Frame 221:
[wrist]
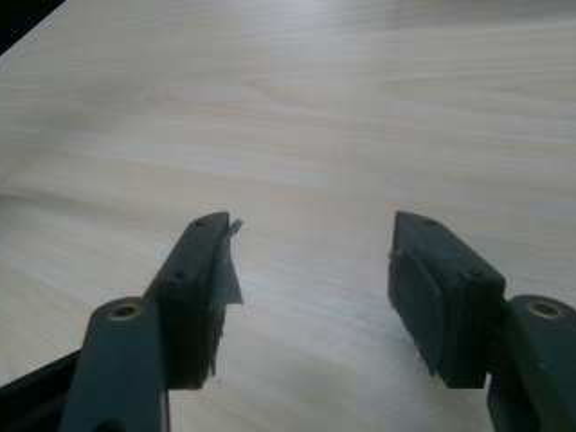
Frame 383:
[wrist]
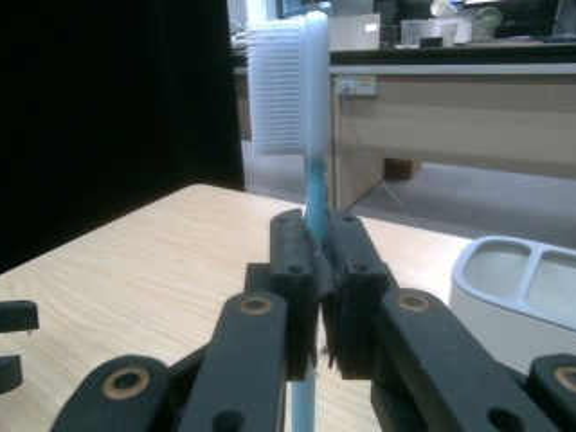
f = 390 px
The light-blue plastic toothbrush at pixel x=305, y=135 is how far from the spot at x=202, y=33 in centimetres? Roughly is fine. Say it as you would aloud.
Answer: one hundred forty-five centimetres
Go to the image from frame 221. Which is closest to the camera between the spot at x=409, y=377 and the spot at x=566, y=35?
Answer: the spot at x=409, y=377
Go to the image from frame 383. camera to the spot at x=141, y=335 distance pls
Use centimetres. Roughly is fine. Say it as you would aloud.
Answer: thirty-six centimetres
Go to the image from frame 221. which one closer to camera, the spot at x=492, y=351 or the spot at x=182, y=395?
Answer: the spot at x=492, y=351
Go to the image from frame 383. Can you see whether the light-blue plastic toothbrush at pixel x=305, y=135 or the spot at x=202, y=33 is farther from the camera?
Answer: the spot at x=202, y=33
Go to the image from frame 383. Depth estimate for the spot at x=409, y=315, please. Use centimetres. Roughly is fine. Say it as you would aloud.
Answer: seven centimetres
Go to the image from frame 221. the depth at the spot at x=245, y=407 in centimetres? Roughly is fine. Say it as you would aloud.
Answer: thirteen centimetres
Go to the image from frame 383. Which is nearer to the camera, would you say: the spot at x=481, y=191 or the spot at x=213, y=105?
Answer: the spot at x=213, y=105
